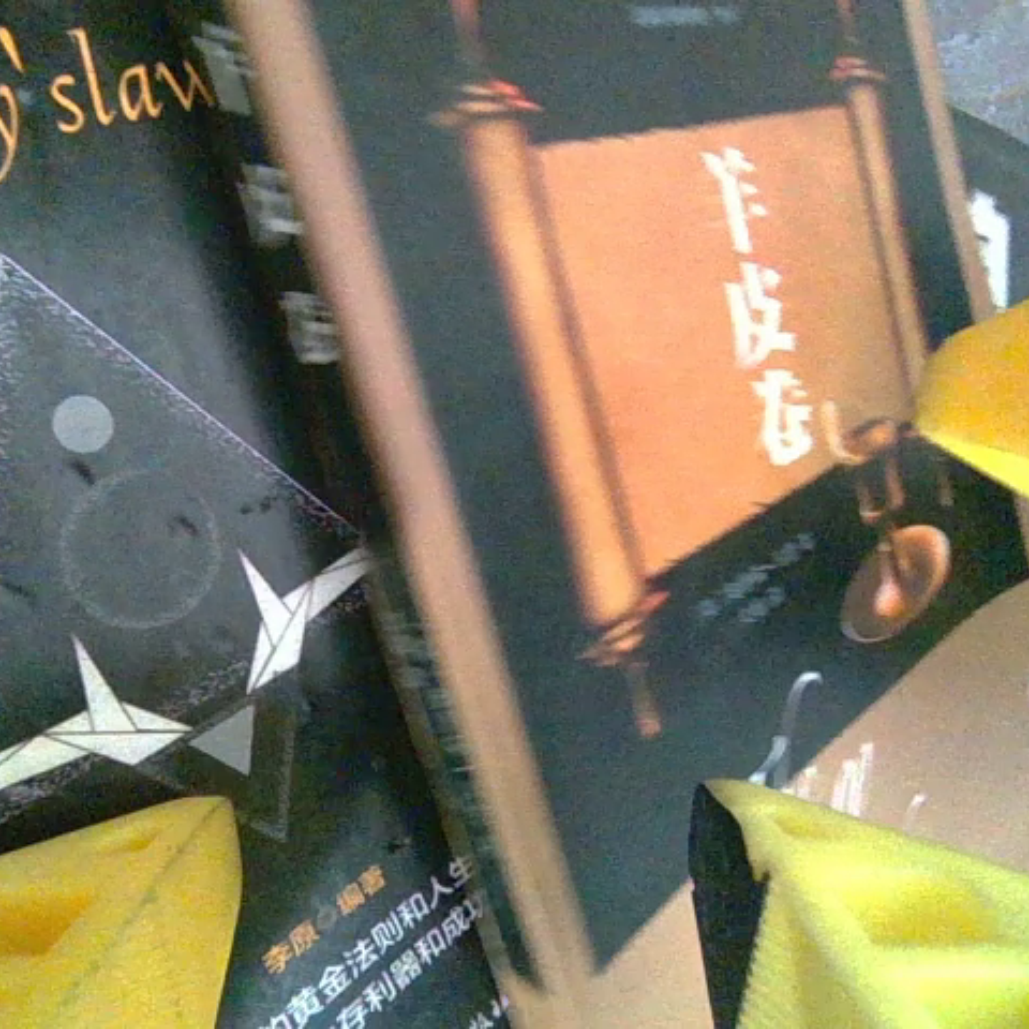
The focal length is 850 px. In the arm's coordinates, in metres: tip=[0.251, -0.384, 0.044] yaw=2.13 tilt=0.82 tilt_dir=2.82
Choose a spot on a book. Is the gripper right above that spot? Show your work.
Book: at (642, 251)
Going straight down, the gripper lands at: (386, 793)
Gap right in the image ≈ 0.029 m
Gap up in the image ≈ 0.070 m
Image right, in the arm's axes = (cos(yaw), sin(yaw)) = (cos(2.13), sin(2.13)) = (-0.531, 0.848)
Image up, in the arm's axes = (-sin(yaw), cos(yaw)) = (-0.848, -0.531)
Move = gap right × image right + gap up × image up = 0.029 × (-0.531, 0.848) + 0.070 × (-0.848, -0.531) = (-0.075, -0.013) m
New position = tip + move = (0.251, -0.384) + (-0.075, -0.013) = (0.176, -0.397) m
Distance to move = √((-0.075)² + (-0.013)²) = 0.076 m
Lined up (within 0.02 m)? 0.076 ≥ 0.02, so no
